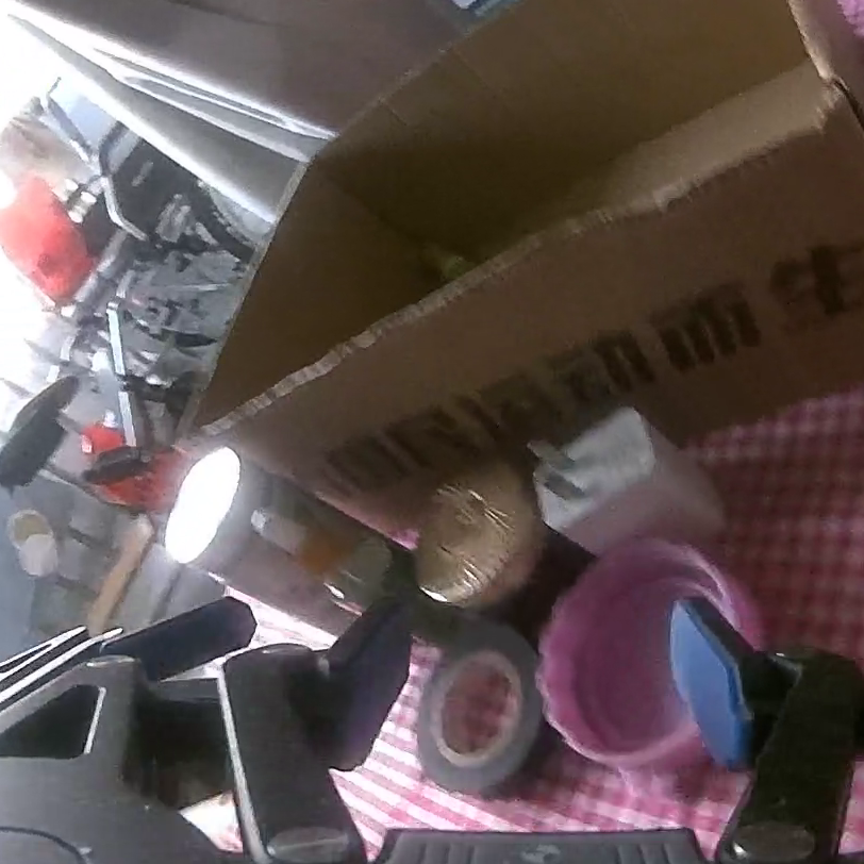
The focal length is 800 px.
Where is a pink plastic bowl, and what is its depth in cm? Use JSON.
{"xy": [604, 673], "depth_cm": 24.5}
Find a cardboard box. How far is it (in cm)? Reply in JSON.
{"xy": [658, 153], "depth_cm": 39.7}
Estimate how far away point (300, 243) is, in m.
0.417
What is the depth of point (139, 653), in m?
0.217
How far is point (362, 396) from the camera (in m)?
0.277
